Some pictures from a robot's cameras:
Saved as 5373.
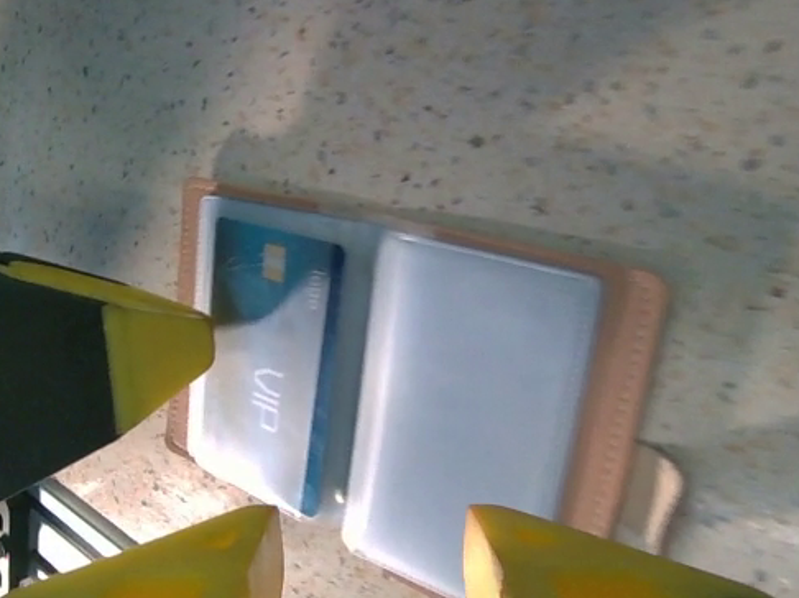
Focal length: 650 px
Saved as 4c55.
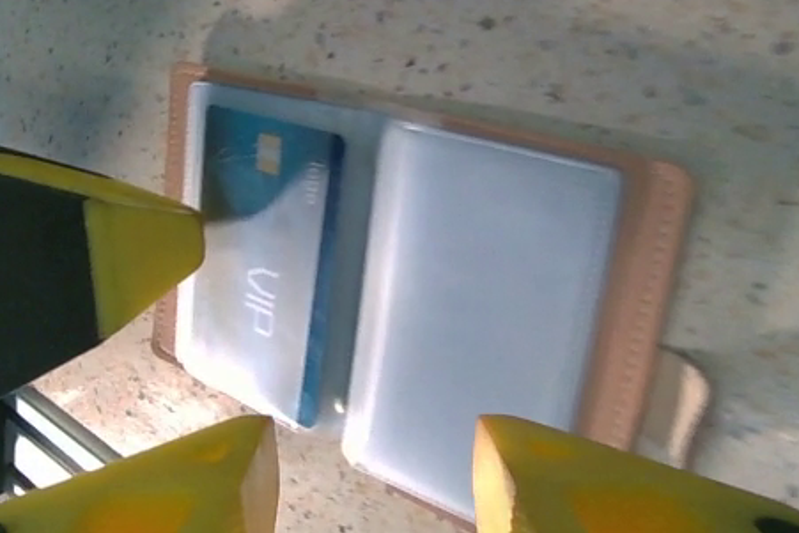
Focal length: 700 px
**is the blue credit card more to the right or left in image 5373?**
Left.

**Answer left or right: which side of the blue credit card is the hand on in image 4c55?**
Right.

